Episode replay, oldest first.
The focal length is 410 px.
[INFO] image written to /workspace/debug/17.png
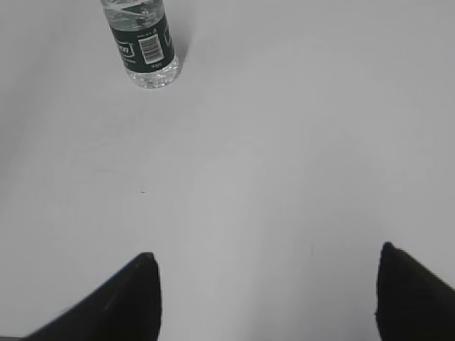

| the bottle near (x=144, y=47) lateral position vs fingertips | Left by 12 cm |
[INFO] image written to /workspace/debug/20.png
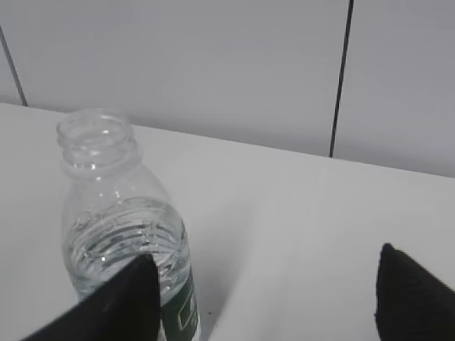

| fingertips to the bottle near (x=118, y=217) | 11 cm |
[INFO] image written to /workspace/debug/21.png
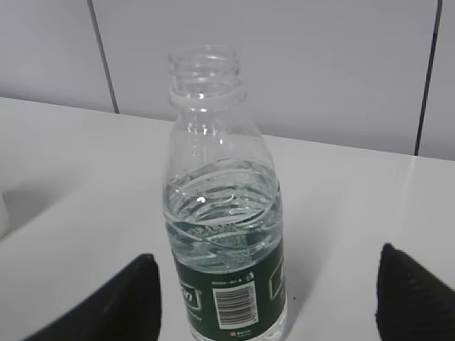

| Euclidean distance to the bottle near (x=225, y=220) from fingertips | 8 cm |
